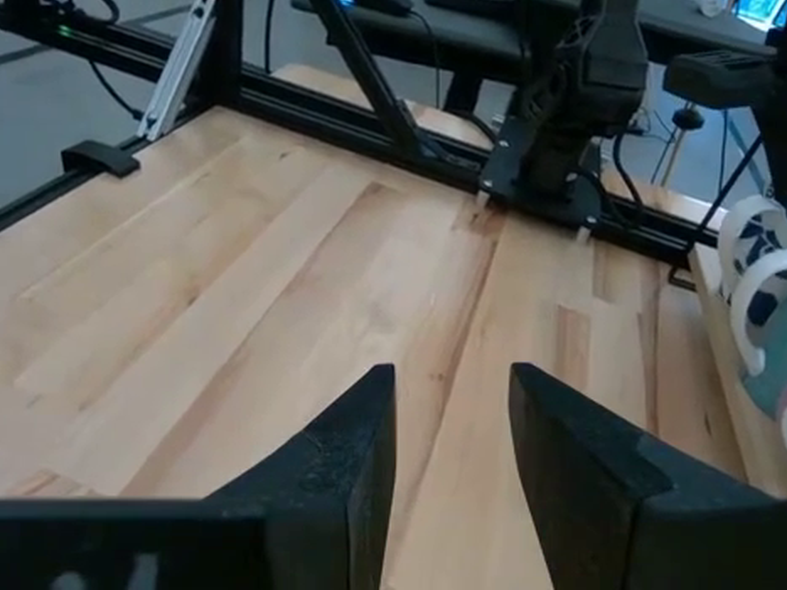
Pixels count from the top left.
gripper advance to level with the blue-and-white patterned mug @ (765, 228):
28 centimetres
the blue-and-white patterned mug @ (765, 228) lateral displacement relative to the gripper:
Right: 24 centimetres
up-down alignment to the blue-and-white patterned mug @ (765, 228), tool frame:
Down: 4 centimetres
